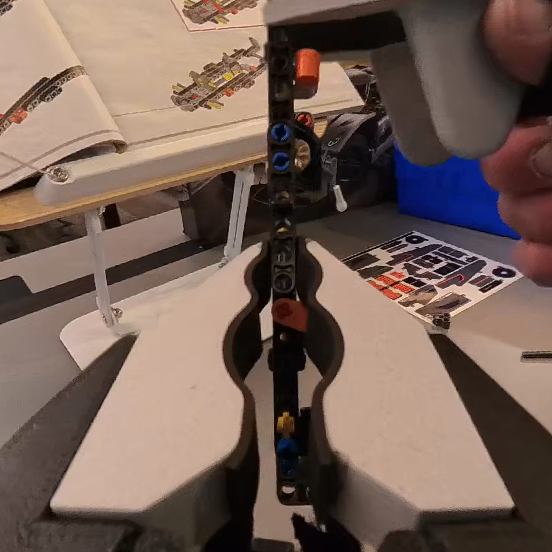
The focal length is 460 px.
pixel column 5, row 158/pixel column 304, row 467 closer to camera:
Pixel column 304, row 467.
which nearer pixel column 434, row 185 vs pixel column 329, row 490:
Pixel column 329, row 490.
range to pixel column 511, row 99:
13.6 centimetres.
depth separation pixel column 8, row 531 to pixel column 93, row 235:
30.7 centimetres.
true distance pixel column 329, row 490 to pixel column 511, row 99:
12.2 centimetres.
